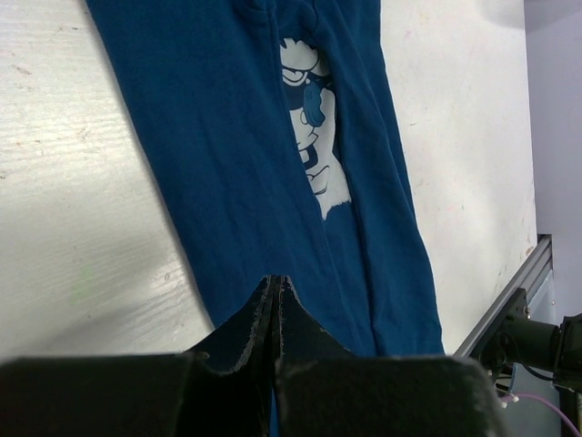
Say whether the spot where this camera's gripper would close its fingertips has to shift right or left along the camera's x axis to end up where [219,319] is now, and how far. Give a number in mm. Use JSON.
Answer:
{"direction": "left", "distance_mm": 35}

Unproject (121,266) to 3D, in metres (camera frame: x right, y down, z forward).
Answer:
(-0.083, 0.021, 0.167)

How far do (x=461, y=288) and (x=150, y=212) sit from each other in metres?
0.39

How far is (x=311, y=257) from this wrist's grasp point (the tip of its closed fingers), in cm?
9.8

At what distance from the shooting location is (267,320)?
0.10m

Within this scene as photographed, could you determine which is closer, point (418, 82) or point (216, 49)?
point (216, 49)

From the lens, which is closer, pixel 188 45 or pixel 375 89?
pixel 188 45

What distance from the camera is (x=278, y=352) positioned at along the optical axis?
7.5 cm

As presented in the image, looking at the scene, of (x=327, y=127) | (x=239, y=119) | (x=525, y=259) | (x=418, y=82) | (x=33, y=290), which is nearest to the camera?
(x=33, y=290)

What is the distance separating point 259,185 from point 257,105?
47 mm

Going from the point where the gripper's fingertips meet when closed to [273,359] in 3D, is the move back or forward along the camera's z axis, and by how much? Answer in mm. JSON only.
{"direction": "back", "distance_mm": 74}

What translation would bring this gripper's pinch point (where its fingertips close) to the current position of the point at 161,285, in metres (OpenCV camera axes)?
(-0.061, 0.008, 0.032)

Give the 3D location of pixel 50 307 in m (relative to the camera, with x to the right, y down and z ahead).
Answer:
(-0.104, 0.036, 0.148)

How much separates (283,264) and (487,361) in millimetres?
381

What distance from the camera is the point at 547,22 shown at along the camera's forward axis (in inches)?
23.29

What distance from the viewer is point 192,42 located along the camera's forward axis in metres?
0.18

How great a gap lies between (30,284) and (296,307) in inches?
4.52

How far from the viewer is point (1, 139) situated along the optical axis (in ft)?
0.45

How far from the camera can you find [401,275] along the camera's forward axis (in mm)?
327

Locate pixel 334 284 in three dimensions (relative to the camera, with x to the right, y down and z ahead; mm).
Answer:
(27, 46, 260)

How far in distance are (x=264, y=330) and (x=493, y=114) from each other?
52.0 cm

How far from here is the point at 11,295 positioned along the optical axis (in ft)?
0.46

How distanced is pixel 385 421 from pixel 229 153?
0.595ft

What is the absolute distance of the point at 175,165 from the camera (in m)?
0.18

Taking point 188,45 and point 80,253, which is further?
point 188,45

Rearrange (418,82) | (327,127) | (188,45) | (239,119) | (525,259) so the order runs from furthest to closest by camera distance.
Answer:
(525,259), (418,82), (327,127), (239,119), (188,45)

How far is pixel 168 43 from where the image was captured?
0.17 meters
